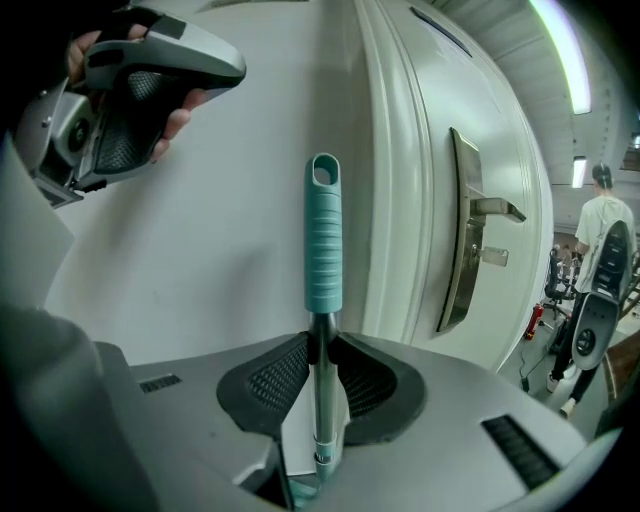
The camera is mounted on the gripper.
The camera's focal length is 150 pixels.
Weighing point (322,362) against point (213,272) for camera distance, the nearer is point (322,362).
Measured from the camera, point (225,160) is 4.4 inches away.
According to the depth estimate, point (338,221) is 3.8 inches from the camera.
